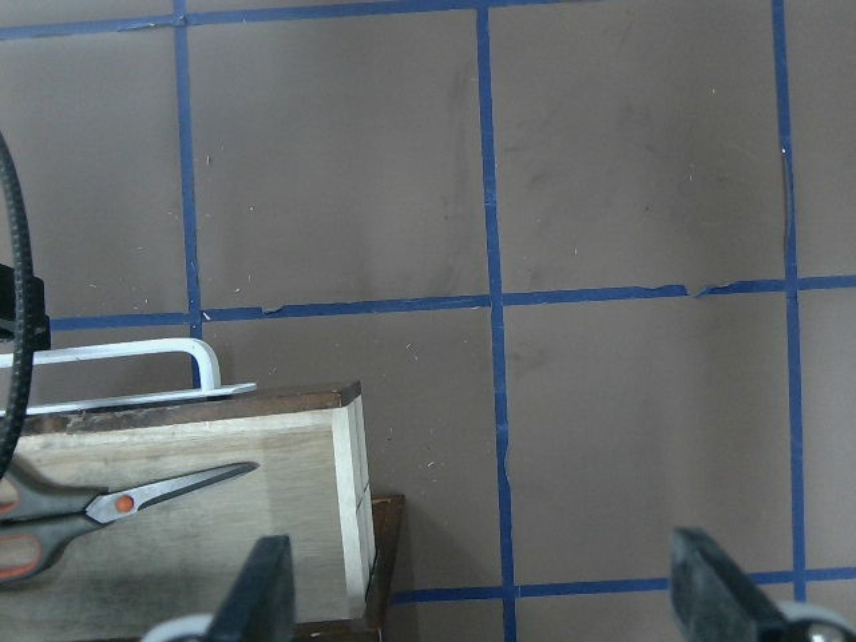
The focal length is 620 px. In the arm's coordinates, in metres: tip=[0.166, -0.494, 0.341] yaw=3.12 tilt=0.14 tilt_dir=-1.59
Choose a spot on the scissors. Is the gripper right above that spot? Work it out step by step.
Scissors: pixel (46, 515)
Spot straight below the gripper: (450, 410)
Offset right in the image ~ -0.222 m
Offset up in the image ~ -0.033 m
Image right, in the arm's axes = (cos(yaw), sin(yaw)) = (cos(3.12), sin(3.12)) = (-1.000, 0.022)
Image up, in the arm's axes = (-sin(yaw), cos(yaw)) = (-0.022, -1.000)
Move = offset right * image right + offset up * image up = -0.222 * (-1.000, 0.022) + (-0.033) * (-0.022, -1.000) = (0.223, 0.028) m
New position = tip + move = (0.166, -0.494) + (0.223, 0.028) = (0.389, -0.466) m
Distance to move = sqrt(0.223**2 + 0.028**2) = 0.225 m
Lined up (within 0.02 m)? 0.225 >= 0.02, so no
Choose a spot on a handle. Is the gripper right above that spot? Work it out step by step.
Handle: pixel (34, 545)
Spot straight below the gripper: (450, 410)
Offset right in the image ~ -0.228 m
Offset up in the image ~ -0.048 m
Image right, in the arm's axes = (cos(yaw), sin(yaw)) = (cos(3.12), sin(3.12)) = (-1.000, 0.022)
Image up, in the arm's axes = (-sin(yaw), cos(yaw)) = (-0.022, -1.000)
Move = offset right * image right + offset up * image up = -0.228 * (-1.000, 0.022) + (-0.048) * (-0.022, -1.000) = (0.229, 0.043) m
New position = tip + move = (0.166, -0.494) + (0.229, 0.043) = (0.395, -0.451) m
Distance to move = sqrt(0.229**2 + 0.043**2) = 0.233 m
Lined up (within 0.02 m)? 0.233 >= 0.02, so no
